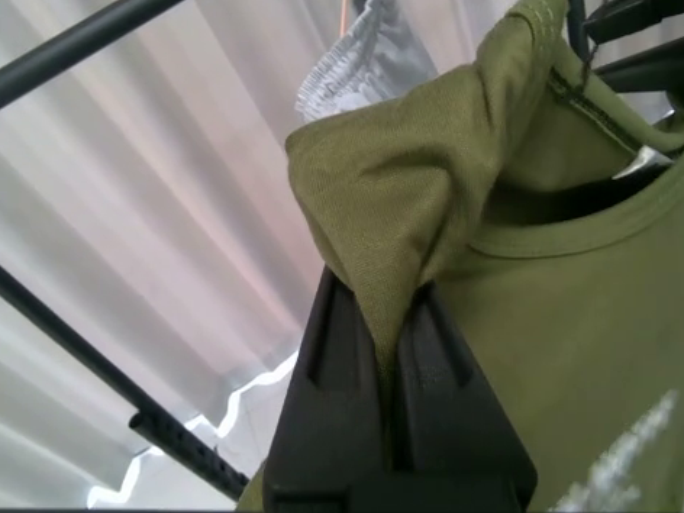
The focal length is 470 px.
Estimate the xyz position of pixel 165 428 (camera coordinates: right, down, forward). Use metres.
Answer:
(-0.233, 0.228, 0.611)

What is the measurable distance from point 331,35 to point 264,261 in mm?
627

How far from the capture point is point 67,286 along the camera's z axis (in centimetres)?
115.7

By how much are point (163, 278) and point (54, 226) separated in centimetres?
29.7

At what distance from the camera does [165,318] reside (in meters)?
1.339

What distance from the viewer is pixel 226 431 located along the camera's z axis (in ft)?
4.949

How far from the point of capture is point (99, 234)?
1144mm

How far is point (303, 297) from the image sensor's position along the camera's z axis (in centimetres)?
147.0

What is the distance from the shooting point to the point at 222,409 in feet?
5.060

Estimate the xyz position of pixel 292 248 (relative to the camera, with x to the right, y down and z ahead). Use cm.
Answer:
(-14.8, -2.2, 137.5)

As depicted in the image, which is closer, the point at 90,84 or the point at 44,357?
the point at 90,84

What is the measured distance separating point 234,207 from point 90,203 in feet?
1.128

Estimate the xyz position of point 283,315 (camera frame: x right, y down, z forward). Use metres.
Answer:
(-0.188, 0.187, 1.489)

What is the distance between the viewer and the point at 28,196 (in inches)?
40.64

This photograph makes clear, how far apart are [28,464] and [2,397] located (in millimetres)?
246

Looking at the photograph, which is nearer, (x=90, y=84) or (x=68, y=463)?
(x=90, y=84)

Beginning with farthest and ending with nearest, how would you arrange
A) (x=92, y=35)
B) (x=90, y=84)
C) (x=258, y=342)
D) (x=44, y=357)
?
1. (x=258, y=342)
2. (x=44, y=357)
3. (x=90, y=84)
4. (x=92, y=35)

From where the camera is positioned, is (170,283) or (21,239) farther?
(170,283)

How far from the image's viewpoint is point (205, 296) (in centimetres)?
134.8

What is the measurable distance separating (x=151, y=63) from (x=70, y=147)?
0.260 metres

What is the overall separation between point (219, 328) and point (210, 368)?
166mm

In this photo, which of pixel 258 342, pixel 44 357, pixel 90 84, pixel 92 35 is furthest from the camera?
pixel 258 342

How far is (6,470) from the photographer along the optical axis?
1.309 m
